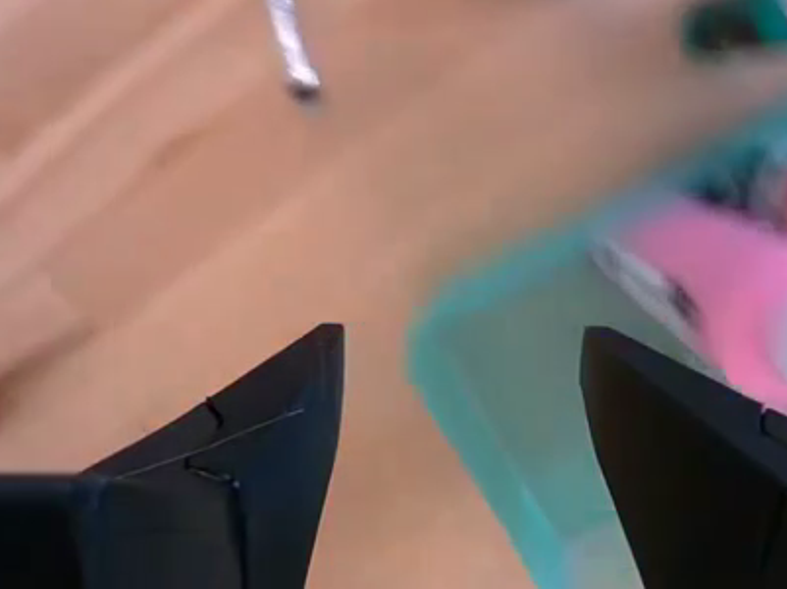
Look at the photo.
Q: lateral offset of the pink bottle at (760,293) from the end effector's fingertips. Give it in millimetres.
Right by 90 mm
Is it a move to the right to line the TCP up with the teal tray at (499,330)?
Yep
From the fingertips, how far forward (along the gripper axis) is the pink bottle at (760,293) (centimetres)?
6.5 cm
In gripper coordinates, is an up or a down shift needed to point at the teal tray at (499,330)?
Down
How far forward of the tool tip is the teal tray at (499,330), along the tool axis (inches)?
7.6 in
